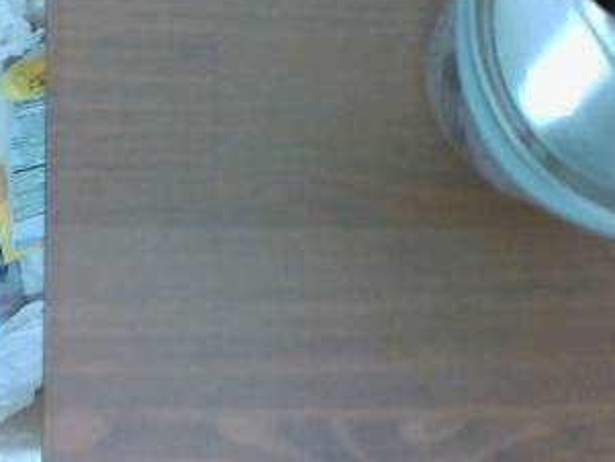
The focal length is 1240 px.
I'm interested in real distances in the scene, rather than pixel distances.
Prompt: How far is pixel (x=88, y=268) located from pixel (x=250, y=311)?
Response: 0.043 m

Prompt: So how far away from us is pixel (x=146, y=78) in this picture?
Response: 0.317 m

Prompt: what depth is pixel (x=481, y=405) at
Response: 0.309 m

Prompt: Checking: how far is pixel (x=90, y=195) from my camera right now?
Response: 0.318 m

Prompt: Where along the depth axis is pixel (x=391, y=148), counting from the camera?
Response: 0.312 m

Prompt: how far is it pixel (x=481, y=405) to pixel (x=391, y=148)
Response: 0.067 m

